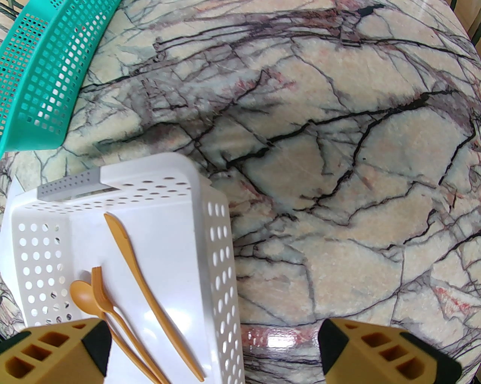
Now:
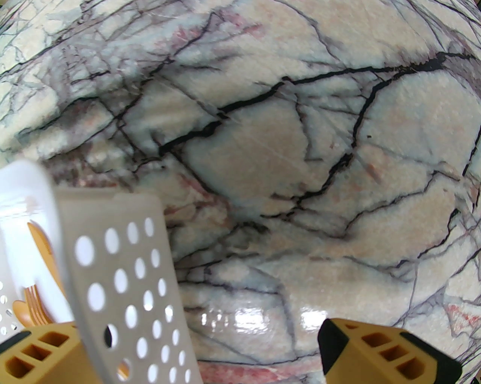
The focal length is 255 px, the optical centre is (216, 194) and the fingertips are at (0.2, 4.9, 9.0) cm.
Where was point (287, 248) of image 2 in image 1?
[310, 232]
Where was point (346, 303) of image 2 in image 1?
[351, 274]
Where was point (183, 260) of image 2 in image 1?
[238, 239]
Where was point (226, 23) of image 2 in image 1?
[272, 79]
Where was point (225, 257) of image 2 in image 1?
[268, 237]
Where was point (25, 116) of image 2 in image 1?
[105, 129]
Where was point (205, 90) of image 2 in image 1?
[258, 126]
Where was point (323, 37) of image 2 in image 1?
[336, 91]
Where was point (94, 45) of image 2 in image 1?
[172, 83]
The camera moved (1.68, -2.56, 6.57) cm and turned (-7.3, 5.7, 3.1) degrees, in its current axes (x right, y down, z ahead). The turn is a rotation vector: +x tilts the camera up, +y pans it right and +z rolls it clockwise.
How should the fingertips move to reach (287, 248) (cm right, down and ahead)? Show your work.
In image 1: (310, 232)
Lens distortion: small
Corrected for the turn = (310, 232) rotated by (7.3, -5.7, -3.1) degrees = (282, 194)
Shift in y = 194 − 248 = -54 px
Pixels from centre = 194 − 194 = 0 px
Depth = (focal length × move down − pixels from centre × move ahead) / shift = (255 × (-2.56) − 0 × 6.57) / (-54) = (-652.8 − 0) / (-54) = -652.8 / (-54) = 12.1 cm
Right of the camera ≈ 3.5 cm
Down from the camera ≈ 2.7 cm
Offset = (right, down, depth) − fingertips = (3.5, 2.7, 12.1) − (0.2, 4.9, 9.0) = (3.3, -2.2, 3.1) cm
Between the fingers? no
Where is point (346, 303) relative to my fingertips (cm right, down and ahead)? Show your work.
In image 1: (351, 274)
Lens distortion: too large to triangulate
Estimated depth ≈ 11.4 cm
Right of the camera ≈ 7.1 cm
Down from the camera ≈ 5.9 cm
Offset = (right, down, depth) − fingertips = (7.1, 5.9, 11.4) − (0.2, 4.9, 9.0) = (6.9, 1.0, 2.4) cm
Between the fingers? no
